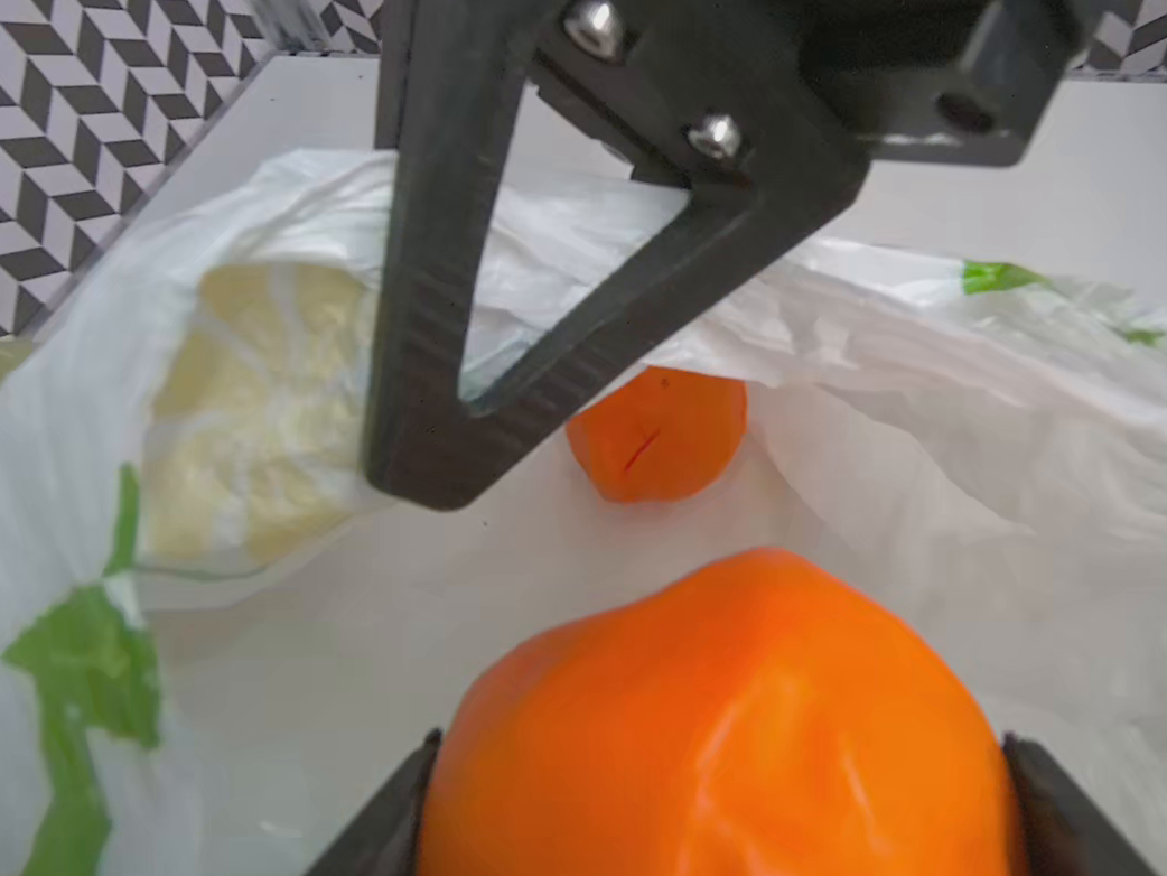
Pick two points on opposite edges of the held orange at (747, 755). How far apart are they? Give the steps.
Physical span ≈ 6.0 cm
Edges: (440, 755), (1001, 755)
Span in the image = 1001 − 440 = 561 px
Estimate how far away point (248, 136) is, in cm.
53.9
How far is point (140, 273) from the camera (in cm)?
9.6
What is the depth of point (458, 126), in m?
0.087
